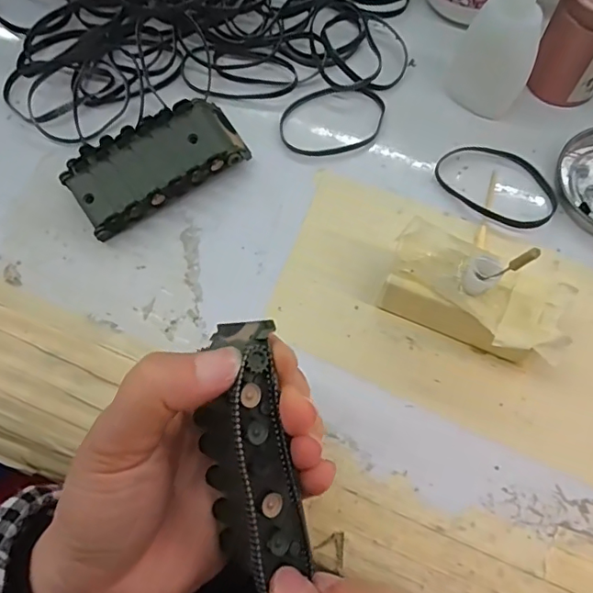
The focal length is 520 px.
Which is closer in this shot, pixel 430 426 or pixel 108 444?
pixel 108 444

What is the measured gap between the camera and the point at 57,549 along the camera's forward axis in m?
0.187

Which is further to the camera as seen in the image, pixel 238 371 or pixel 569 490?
pixel 569 490

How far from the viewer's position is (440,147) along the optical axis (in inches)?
12.55

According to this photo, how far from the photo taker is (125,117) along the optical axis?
0.323 metres

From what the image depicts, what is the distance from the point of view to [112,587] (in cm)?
18.4

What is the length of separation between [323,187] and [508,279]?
118mm

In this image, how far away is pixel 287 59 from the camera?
339 mm

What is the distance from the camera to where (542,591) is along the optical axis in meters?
0.221

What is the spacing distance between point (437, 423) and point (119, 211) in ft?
0.643

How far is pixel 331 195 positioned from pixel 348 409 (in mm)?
125

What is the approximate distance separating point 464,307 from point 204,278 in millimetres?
135

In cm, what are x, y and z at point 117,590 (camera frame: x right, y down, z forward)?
(-6.3, 10.3, 18.5)

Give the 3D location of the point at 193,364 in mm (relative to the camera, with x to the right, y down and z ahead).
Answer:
(-34, 22, 171)

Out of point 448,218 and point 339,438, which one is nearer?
point 339,438

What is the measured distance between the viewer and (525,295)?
24.2 centimetres

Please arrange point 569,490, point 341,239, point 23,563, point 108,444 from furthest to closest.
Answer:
point 341,239, point 569,490, point 23,563, point 108,444

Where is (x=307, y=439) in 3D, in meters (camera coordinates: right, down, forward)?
(0.004, 0.047, 0.174)

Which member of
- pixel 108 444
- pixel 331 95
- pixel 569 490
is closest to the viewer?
pixel 108 444

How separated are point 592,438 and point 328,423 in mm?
125

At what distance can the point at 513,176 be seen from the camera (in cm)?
30.8

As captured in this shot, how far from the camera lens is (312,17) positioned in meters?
0.345

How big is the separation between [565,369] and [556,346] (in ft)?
0.114
